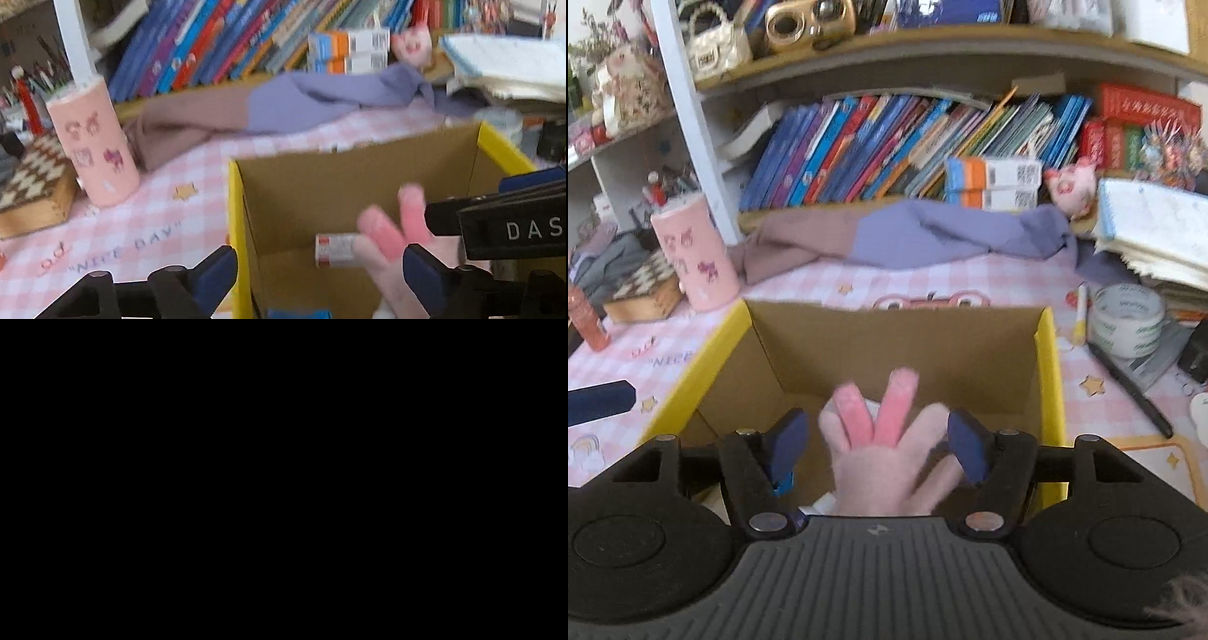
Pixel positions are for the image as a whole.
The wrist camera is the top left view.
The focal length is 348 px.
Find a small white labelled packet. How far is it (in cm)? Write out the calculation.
Pixel: (335, 249)
Edge pixels: (335, 233), (337, 267)
Apparent size = √((337 − 335)² + (267 − 233)²) = 34 px
True size ≈ 3.3 cm
Distance = focal length × true size ÷ apparent size = 348 × 3.3 ÷ 34 = 33.8 cm
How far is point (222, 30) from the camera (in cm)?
59.3
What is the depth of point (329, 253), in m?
0.325
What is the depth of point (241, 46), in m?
0.620
